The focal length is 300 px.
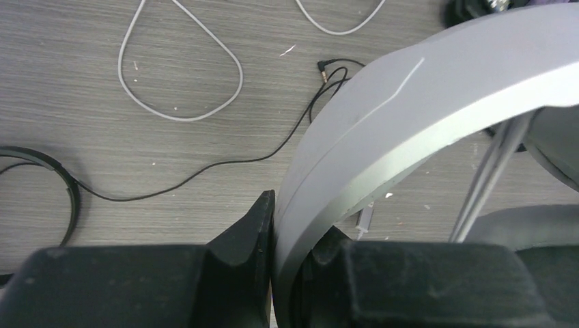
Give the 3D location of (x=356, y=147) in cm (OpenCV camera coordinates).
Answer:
(1.6, -0.4, 7.0)

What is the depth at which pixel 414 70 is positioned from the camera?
0.235 feet

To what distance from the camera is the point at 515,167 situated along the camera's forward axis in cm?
45.2

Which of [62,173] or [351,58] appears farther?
[351,58]

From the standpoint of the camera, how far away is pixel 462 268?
3.2 centimetres

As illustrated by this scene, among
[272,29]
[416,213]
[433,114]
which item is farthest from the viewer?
[416,213]

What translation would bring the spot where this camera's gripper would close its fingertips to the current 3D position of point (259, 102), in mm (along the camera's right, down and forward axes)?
(-36, -100, 229)

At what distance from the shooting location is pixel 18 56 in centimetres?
32.9

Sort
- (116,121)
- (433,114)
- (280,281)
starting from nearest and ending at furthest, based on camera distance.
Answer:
(433,114), (280,281), (116,121)

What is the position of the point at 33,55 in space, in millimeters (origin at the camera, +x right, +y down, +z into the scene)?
(-291, -126, 332)

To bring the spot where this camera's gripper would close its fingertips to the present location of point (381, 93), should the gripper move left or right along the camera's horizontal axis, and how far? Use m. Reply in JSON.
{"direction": "right", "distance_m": 0.026}

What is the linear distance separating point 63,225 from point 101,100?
0.508 ft

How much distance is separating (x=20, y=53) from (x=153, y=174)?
19.6 centimetres

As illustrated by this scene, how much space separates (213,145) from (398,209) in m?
0.272

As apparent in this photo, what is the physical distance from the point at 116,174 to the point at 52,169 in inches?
2.43

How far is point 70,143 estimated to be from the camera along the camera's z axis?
344 millimetres

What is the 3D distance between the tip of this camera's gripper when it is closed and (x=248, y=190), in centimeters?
24.1

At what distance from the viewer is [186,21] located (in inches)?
14.05

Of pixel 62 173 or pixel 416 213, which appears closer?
pixel 62 173

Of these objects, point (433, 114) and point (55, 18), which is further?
point (55, 18)

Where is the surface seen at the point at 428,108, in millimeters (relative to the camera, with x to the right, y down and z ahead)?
(30, -12, 63)

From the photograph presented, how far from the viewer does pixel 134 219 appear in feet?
1.190

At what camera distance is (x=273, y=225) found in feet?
0.337

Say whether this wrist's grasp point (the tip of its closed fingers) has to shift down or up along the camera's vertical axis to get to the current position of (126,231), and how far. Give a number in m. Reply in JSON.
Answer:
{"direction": "down", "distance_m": 0.063}

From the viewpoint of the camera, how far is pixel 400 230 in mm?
426

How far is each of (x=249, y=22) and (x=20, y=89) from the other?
27.4 centimetres

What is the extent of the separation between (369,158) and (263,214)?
2.19 inches
